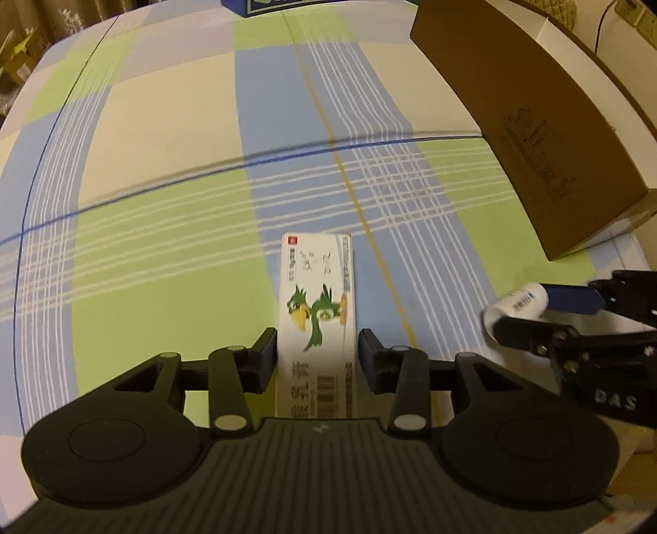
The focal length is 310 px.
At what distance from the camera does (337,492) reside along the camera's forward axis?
0.042 metres

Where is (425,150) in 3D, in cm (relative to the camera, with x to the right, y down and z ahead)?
(9.0, -9.6, 24.2)

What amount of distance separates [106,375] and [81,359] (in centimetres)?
2.4

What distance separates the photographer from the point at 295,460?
5.0 cm

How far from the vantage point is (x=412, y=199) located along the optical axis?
22.0 cm

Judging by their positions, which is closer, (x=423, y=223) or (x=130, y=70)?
(x=423, y=223)

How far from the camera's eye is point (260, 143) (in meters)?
0.225

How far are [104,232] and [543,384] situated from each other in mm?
343

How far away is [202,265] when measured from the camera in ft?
0.605

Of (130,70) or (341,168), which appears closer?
(341,168)

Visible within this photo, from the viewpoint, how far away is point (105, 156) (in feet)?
0.684

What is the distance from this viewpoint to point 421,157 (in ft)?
0.779

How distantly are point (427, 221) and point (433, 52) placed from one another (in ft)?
0.810

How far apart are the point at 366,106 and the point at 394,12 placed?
0.291m

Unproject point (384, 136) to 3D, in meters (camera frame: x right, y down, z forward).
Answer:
(0.053, -0.106, 0.241)

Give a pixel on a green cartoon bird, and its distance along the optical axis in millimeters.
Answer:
(316,311), 148 millimeters

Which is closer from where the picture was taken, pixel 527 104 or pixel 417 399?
pixel 417 399

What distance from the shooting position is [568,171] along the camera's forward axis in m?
0.170
